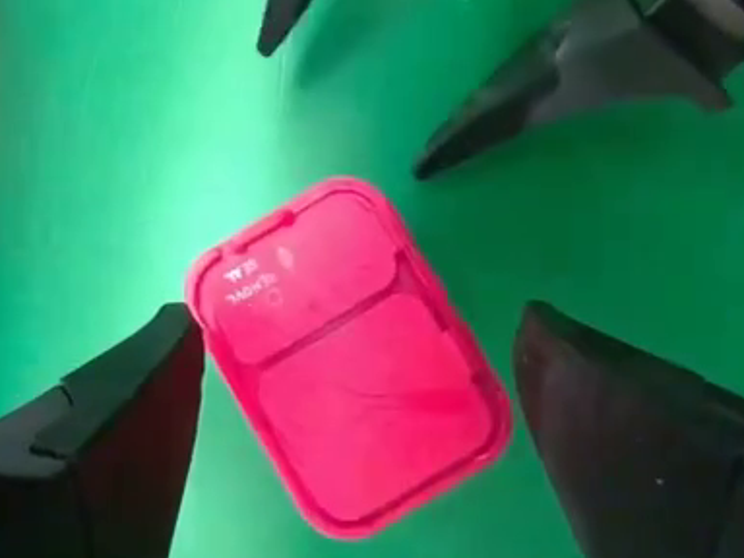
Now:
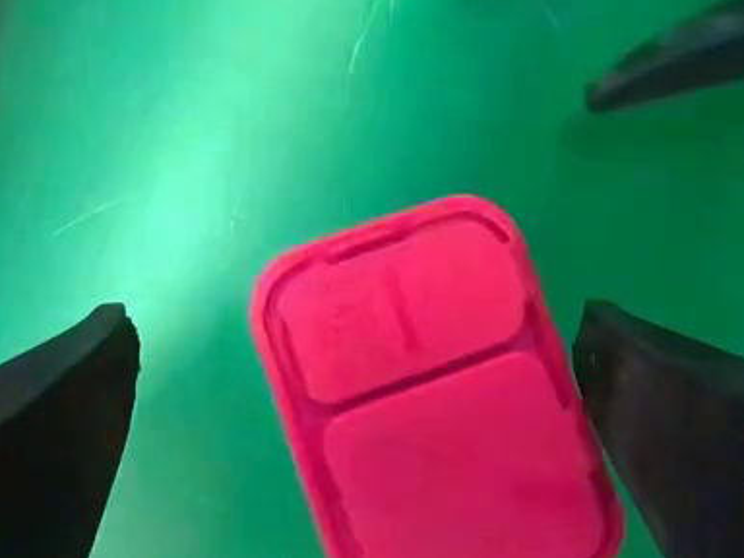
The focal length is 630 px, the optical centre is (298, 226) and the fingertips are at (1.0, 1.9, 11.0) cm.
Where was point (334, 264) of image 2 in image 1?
[242, 252]
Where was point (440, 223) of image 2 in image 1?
[321, 203]
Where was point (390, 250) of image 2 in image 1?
[284, 233]
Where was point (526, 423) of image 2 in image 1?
[414, 349]
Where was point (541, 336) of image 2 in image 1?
[416, 276]
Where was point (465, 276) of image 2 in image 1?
[345, 239]
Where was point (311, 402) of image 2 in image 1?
[242, 364]
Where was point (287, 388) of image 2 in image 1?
[223, 361]
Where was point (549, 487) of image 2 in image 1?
[442, 397]
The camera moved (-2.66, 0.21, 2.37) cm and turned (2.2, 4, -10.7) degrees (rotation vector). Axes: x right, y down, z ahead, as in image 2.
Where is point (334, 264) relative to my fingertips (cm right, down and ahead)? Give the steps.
Same point in image 1: (242, 252)
Lens distortion: small
Without the rotation = (242, 252) rotated by (-2.2, -4, 10.7) degrees = (191, 261)
Shift in x = 191 - 334 = -143 px
Pixels from centre = 191 - 298 = -107 px
Depth = (focal length · move right - pixels from centre · move ahead) / shift = (630 · (-2.66) - (-107) · 2.37) / (-143) = (-1675.8 - (-253.59)) / (-143) = -1422.21 / (-143) = 9.9 cm
Right of the camera = (x - centre x) · depth / focal length = (334 - 298) · 9.9 / 630 = 0.6 cm
Down from the camera = (y - centre y) · depth / focal length = (264 - 226) · 9.9 / 630 = 0.6 cm
Offset = (right, down, depth) - fingertips = (0.6, 0.6, 9.9) - (1.0, 1.9, 11.0) = (-0.4, -1.3, -1.1) cm
Between the fingers? maybe
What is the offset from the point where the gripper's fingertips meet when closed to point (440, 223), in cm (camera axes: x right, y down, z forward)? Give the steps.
Same point in image 1: (321, 203)
Lens distortion: small
Without the rotation = (321, 203) rotated by (-2.2, -4, 10.7) degrees = (279, 228)
Shift in x = 279 - 440 = -161 px
Pixels from centre = 279 - 298 = -19 px
Depth = (focal length · move right - pixels from centre · move ahead) / shift = (630 · (-2.66) - (-19) · 2.37) / (-161) = (-1675.8 - (-45.03)) / (-161) = -1630.77 / (-161) = 10.1 cm
Right of the camera = (x - centre x) · depth / focal length = (440 - 298) · 10.1 / 630 = 2.3 cm
Down from the camera = (y - centre y) · depth / focal length = (223 - 226) · 10.1 / 630 = 0.0 cm
Offset = (right, down, depth) - fingertips = (2.3, 0.0, 10.1) - (1.0, 1.9, 11.0) = (1.3, -1.9, -0.9) cm
Between the fingers? no
